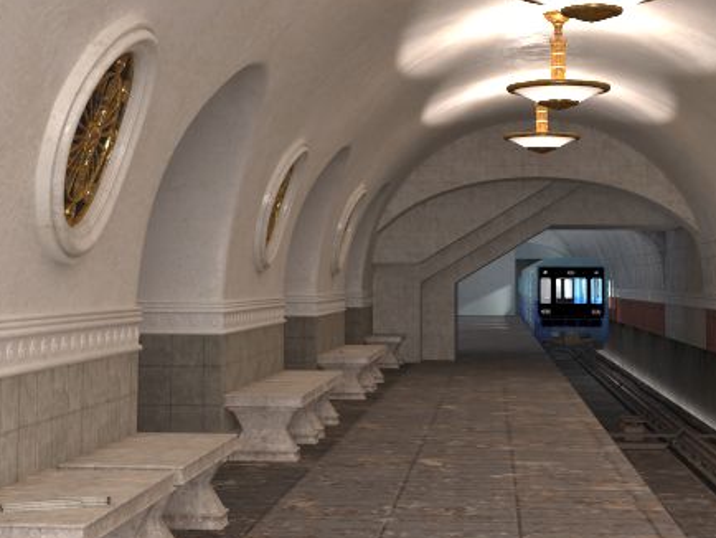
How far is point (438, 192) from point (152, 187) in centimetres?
1541

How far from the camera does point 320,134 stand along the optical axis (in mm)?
13718

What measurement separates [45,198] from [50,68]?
64cm

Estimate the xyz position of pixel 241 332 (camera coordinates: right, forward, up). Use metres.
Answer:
(-0.96, 12.21, -0.52)

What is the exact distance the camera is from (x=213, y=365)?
11344 mm

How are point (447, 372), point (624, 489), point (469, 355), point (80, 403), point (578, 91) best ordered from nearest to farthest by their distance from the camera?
point (80, 403) → point (624, 489) → point (578, 91) → point (447, 372) → point (469, 355)

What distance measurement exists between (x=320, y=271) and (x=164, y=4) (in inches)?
414

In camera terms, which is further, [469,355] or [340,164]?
[469,355]

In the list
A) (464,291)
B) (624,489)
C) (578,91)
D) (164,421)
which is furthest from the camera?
(464,291)

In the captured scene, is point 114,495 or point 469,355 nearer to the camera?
point 114,495

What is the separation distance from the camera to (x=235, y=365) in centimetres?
1191

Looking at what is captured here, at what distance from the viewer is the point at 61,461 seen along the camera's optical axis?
23.5 feet

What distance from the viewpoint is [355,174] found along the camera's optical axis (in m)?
17.7

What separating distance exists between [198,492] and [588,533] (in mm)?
2181

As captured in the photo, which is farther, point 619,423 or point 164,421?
point 619,423

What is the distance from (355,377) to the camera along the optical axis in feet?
57.1

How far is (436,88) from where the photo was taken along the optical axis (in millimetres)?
17047

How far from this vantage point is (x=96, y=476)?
669 centimetres

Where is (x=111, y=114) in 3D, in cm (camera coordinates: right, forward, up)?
(-127, 751, 79)

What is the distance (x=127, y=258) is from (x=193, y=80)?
3.64 ft

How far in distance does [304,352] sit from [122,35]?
1087 centimetres

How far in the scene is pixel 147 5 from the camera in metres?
6.97

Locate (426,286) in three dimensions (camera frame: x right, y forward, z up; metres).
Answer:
(1.23, 26.20, -0.30)
